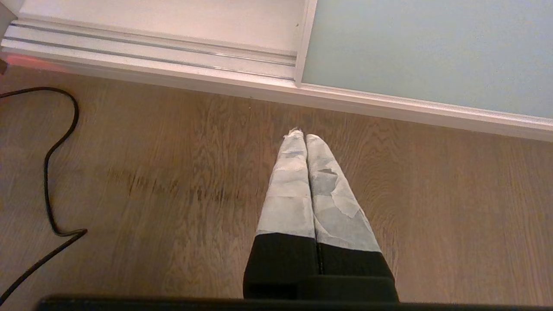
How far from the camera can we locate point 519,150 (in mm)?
725

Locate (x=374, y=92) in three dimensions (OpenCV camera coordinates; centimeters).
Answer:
(22.8, -15.3, 65.5)

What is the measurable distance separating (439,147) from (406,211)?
19.7cm

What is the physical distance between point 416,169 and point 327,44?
39.4cm

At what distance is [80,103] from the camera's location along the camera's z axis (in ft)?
2.357

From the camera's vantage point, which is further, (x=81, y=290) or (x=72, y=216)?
(x=72, y=216)

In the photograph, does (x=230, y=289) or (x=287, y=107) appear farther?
(x=287, y=107)

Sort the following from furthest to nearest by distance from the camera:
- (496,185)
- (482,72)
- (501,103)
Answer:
(496,185) → (501,103) → (482,72)

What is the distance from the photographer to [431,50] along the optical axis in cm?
51.1

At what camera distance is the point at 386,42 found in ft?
1.660

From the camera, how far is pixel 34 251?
0.615m

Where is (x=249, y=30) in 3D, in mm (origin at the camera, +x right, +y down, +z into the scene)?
(-72, -323, 711)

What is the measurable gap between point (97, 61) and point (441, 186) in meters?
0.912

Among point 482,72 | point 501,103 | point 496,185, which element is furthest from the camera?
point 496,185

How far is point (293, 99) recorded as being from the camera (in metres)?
0.721

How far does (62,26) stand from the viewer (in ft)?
2.321

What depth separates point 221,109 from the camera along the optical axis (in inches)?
28.63

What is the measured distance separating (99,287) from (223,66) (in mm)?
577

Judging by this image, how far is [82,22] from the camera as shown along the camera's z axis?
0.704 m

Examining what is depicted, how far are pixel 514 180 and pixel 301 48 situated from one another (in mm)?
636

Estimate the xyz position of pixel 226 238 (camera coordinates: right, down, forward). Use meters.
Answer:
(-0.119, 0.186, 0.638)

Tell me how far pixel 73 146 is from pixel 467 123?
3.276 feet

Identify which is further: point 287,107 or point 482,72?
point 287,107
